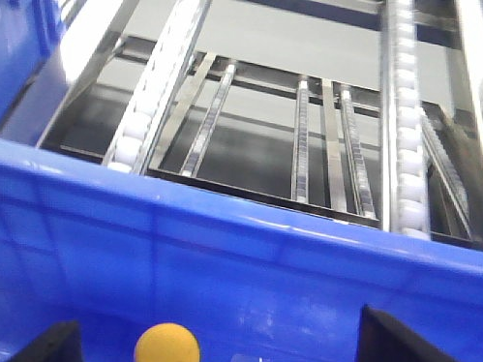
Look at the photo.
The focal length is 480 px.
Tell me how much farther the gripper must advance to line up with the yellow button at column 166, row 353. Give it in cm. 13.8
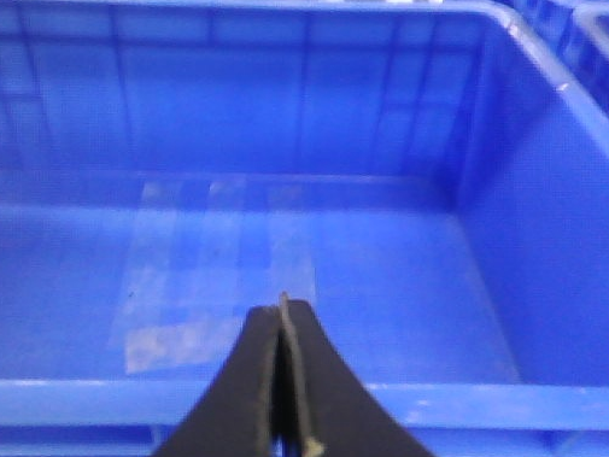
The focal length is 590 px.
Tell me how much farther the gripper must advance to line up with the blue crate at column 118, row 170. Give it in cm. 38.1
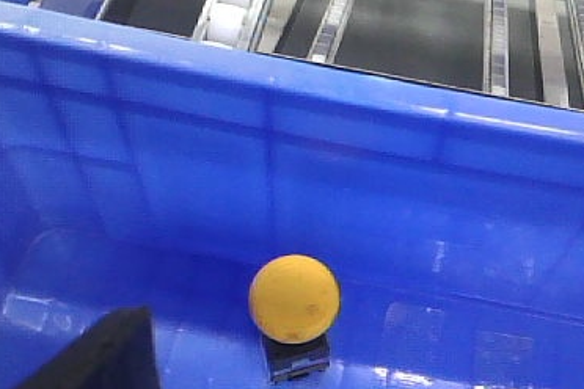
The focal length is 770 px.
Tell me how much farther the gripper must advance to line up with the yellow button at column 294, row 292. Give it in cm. 19.1
